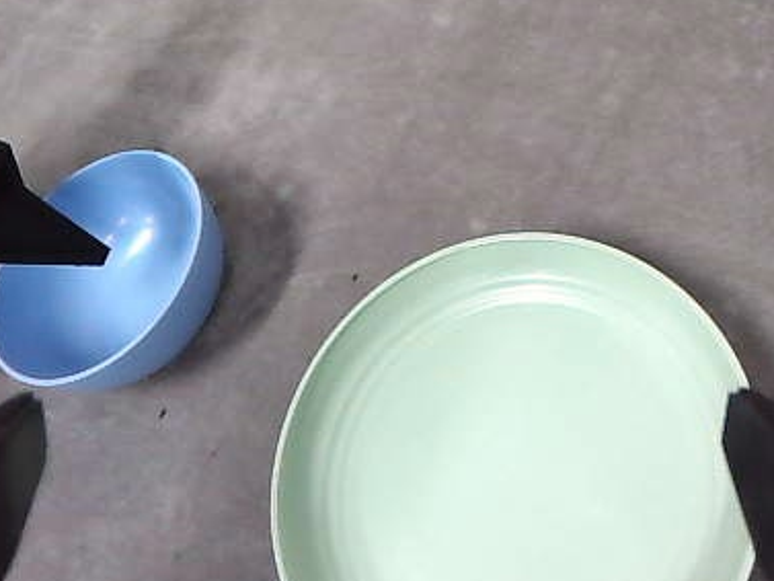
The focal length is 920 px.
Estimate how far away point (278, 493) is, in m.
0.389
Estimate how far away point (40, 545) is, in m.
0.465
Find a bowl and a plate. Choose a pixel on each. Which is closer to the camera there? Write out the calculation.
Bowl: pixel (105, 325), depth ≈ 51.3 cm
Plate: pixel (506, 514), depth ≈ 37.1 cm
Compare the depths: 37.1 < 51.3
Closer: plate
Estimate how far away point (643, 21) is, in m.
0.476
